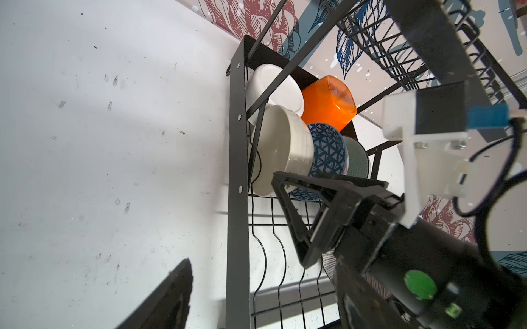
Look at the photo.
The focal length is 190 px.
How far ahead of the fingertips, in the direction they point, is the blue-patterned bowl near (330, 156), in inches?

Around 6.7in forward.

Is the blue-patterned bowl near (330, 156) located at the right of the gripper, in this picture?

yes

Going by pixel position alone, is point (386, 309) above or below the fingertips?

In the photo, point (386, 309) is below the fingertips.

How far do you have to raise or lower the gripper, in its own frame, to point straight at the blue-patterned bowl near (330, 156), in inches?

The gripper should go 0.9in down.

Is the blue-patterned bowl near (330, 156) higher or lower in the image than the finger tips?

The blue-patterned bowl near (330, 156) is higher in the image.

